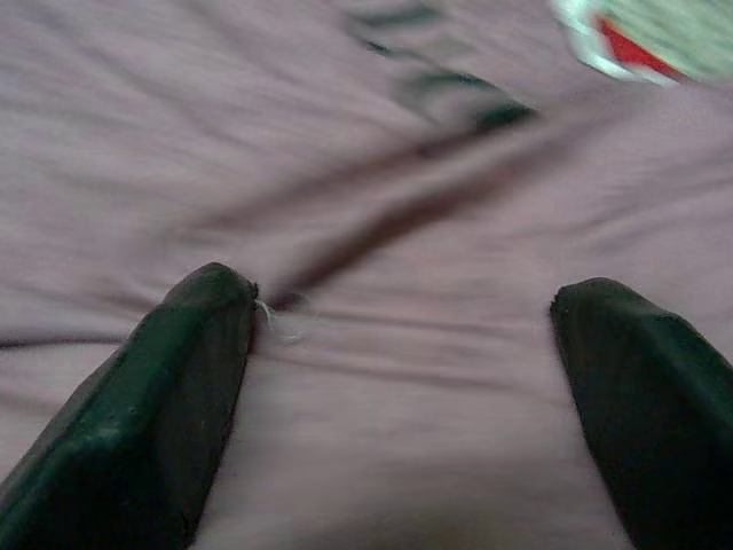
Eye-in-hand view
straight-line distance the spot at pixel x=557, y=237 to the cloth near x=378, y=229 (metres) = 0.05
straight-line distance the spot at pixel x=685, y=418 to the spot at pixel x=170, y=226 (metres) = 0.10
straight-line distance the spot at pixel x=671, y=218 to the spot at pixel x=150, y=370 (metres) = 0.13
straight-line distance the spot at pixel x=596, y=500 to the spot at pixel x=399, y=169 (metres) = 0.08
